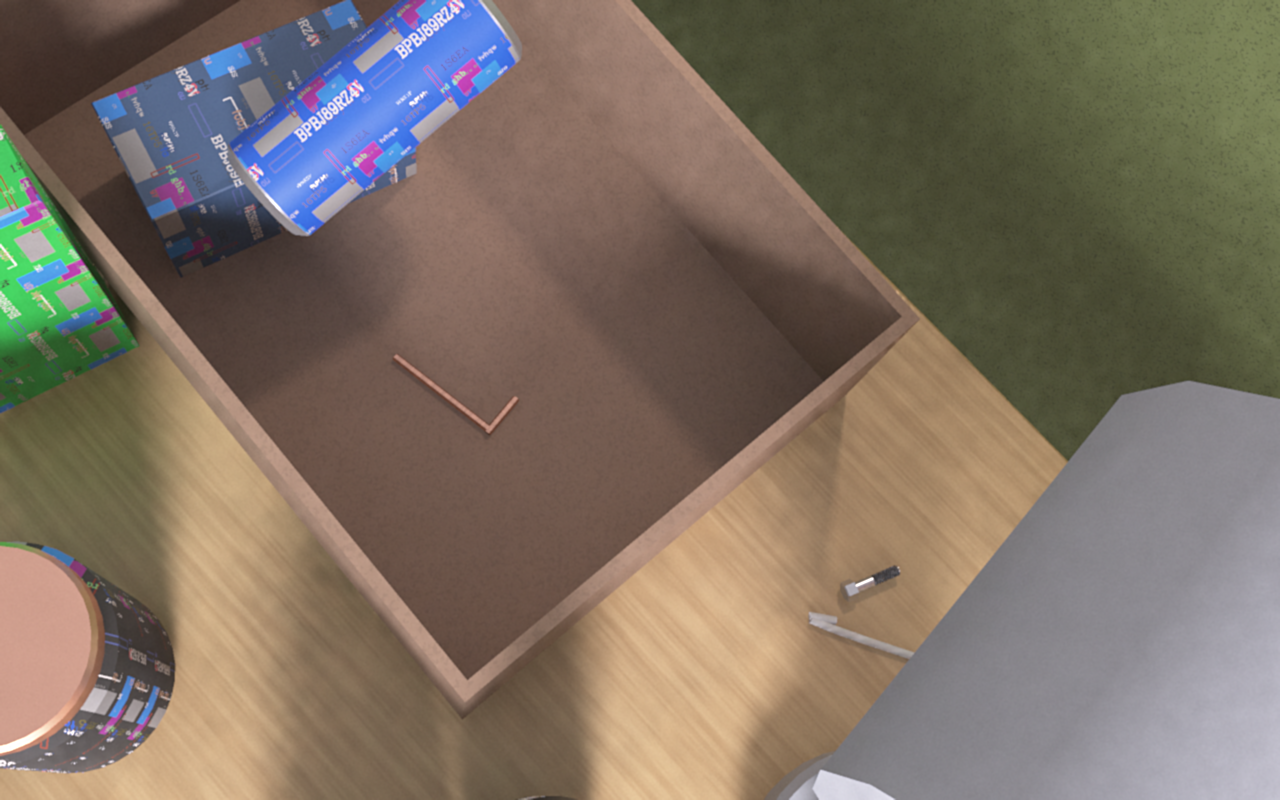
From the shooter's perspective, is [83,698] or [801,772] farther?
[801,772]

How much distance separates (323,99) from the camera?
0.592 meters

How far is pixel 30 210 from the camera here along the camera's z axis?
0.519 m

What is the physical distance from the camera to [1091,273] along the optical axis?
1072mm

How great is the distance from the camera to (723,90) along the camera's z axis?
1320 mm

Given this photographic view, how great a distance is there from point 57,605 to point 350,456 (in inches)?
7.52

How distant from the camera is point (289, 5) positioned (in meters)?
0.744

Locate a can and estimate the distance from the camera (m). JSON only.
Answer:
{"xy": [371, 106], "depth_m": 0.592}

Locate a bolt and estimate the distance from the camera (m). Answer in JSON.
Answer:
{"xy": [866, 583], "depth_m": 0.691}

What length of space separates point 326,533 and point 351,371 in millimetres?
149

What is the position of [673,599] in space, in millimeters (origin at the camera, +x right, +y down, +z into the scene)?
(17, 100, 683)

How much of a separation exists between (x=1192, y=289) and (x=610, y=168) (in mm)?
490

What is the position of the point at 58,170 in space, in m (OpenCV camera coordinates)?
(-0.298, -0.118, 0.700)

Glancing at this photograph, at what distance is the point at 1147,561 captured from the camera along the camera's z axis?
0.816 feet

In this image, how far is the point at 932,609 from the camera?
0.700m

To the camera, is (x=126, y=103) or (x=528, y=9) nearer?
(x=126, y=103)

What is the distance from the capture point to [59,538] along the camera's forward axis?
25.67 inches

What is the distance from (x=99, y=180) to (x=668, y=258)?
0.974ft

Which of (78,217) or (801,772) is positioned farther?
(801,772)
